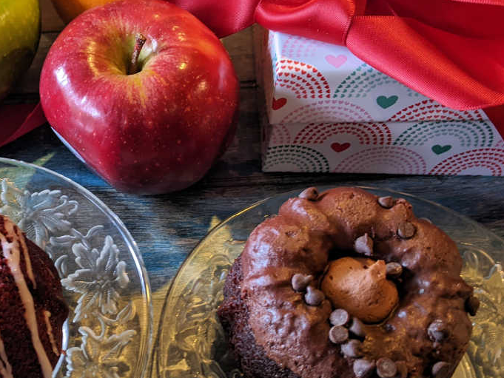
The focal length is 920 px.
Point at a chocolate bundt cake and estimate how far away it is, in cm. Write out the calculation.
Location: (348, 310)
Opposite edges: (238, 257), (457, 363)
Apparent size = √((457 - 238)² + (363 - 257)²) = 243 px
Actual size ≈ 8.7 cm
Depth = focal length × actual size / apparent size = 920 × 8.7 / 243 = 32.9 cm
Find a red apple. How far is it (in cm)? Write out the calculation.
Location: (141, 94)
Opposite edges: (67, 27), (214, 160)
Apparent size = √((214 - 67)² + (160 - 27)²) = 198 px
Actual size ≈ 8.1 cm
Depth = focal length × actual size / apparent size = 920 × 8.1 / 198 = 37.6 cm
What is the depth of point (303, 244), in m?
0.331
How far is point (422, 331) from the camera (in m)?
0.320
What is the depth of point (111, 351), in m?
0.355
